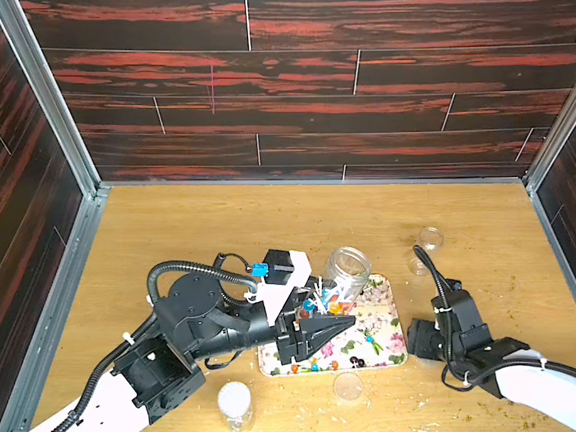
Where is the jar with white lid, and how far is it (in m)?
(234, 397), 0.762 m
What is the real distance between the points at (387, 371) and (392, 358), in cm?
2.8
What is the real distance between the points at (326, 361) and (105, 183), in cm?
76.9
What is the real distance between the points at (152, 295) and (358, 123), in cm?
74.8
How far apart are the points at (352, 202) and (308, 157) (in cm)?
16.2
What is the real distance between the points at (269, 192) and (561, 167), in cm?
73.4
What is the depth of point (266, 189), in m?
1.197
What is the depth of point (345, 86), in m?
1.013
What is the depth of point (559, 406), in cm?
53.5
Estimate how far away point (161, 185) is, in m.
1.229
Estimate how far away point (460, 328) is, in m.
0.697
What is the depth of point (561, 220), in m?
1.134
